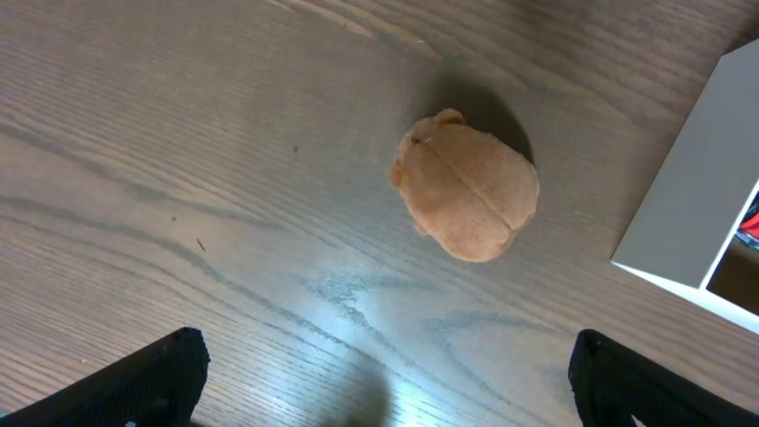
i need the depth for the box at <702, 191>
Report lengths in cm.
24.6 centimetres.
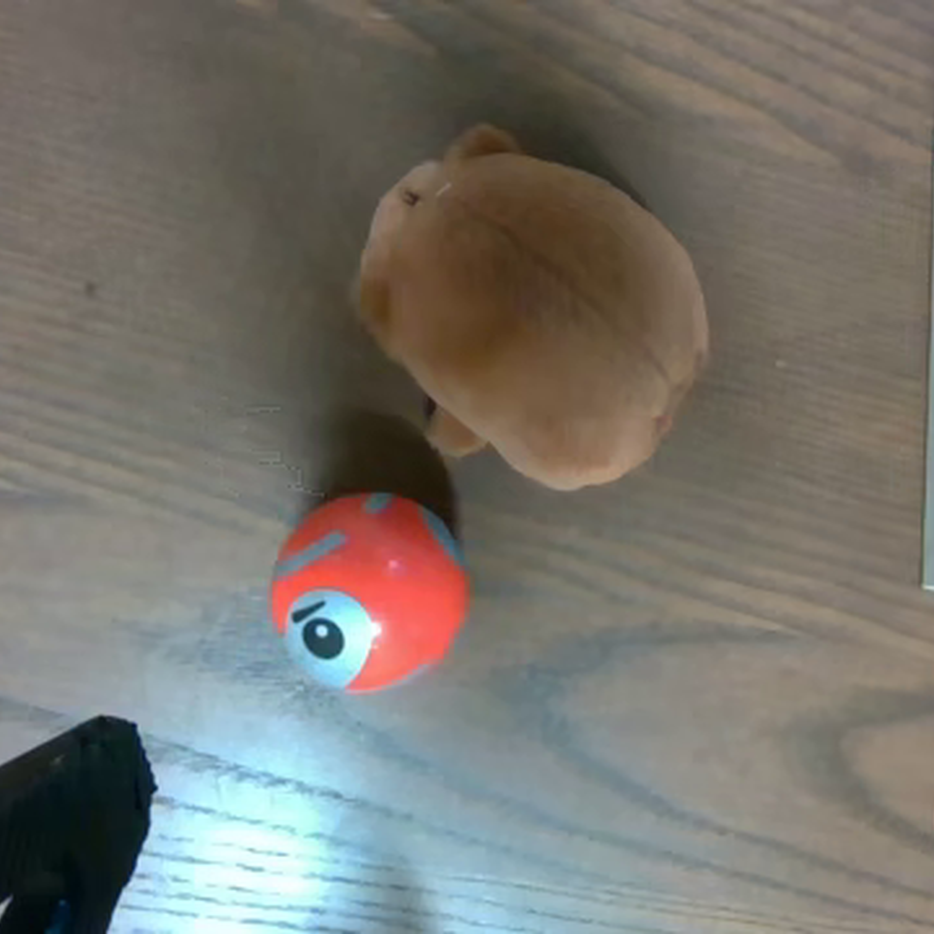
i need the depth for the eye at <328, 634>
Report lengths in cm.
22.9 centimetres.
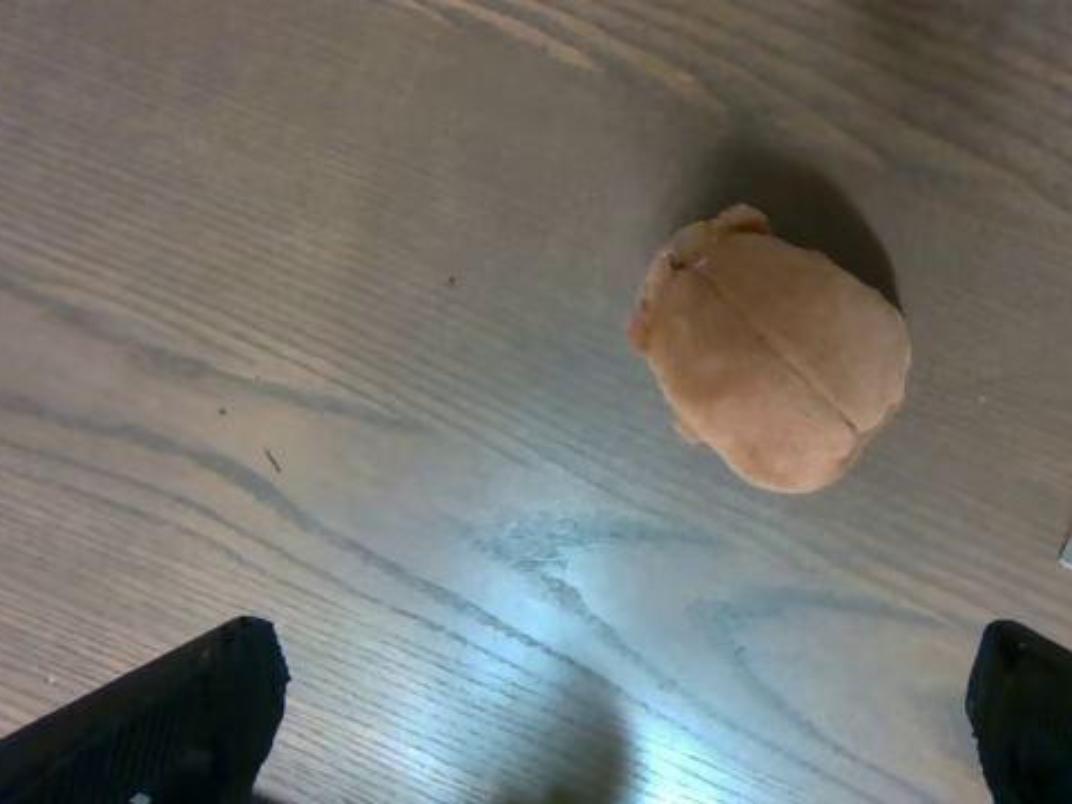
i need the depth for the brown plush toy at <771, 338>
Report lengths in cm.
24.8 centimetres.
